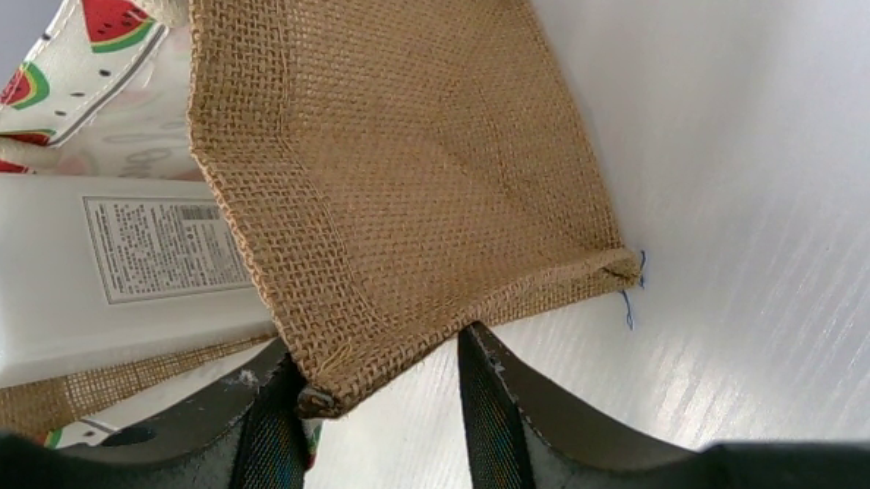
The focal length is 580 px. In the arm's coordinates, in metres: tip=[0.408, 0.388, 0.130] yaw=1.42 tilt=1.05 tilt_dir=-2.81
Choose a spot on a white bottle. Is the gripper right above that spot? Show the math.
White bottle: pixel (94, 277)
Going straight down, the gripper lands at: (558, 295)
Offset right in the picture ≈ -0.136 m
Offset up in the picture ≈ 0.007 m
Picture right, in the arm's axes = (cos(yaw), sin(yaw)) = (cos(1.42), sin(1.42)) = (0.150, 0.989)
Picture up, in the arm's axes = (-sin(yaw), cos(yaw)) = (-0.989, 0.150)
Move = offset right × picture right + offset up × picture up = -0.136 × (0.150, 0.989) + 0.007 × (-0.989, 0.150) = (-0.027, -0.133) m
Target = tip + move = (0.408, 0.388) + (-0.027, -0.133) = (0.381, 0.255) m
Length of the move = √((-0.027)² + (-0.133)²) = 0.136 m
Lined up (within 0.02 m)? 0.136 ≥ 0.02, so no
